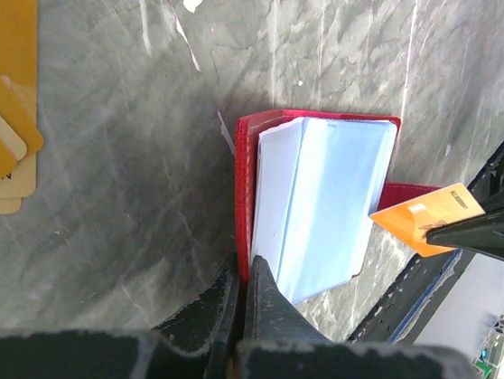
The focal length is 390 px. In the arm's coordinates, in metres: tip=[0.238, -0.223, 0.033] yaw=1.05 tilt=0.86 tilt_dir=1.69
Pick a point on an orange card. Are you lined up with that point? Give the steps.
Orange card: pixel (448, 205)
Going straight down, the gripper lands at: (209, 241)
Gap right in the picture ≈ 0.135 m
Gap up in the picture ≈ -0.007 m (as if seen from straight overhead; perspective puts the point's pixel above the landing spot)
Picture right, in the arm's axes = (cos(yaw), sin(yaw)) = (cos(1.05), sin(1.05)) = (0.498, 0.867)
Picture up, in the arm's axes = (-sin(yaw), cos(yaw)) = (-0.867, 0.498)
Move = gap right × picture right + gap up × picture up = 0.135 × (0.498, 0.867) + (-0.007) × (-0.867, 0.498) = (0.073, 0.114) m
New position = tip + move = (0.238, -0.223) + (0.073, 0.114) = (0.311, -0.109) m
Length of the move = √(0.073² + 0.114²) = 0.135 m
Lined up (within 0.02 m)? 0.135 ≥ 0.02, so no
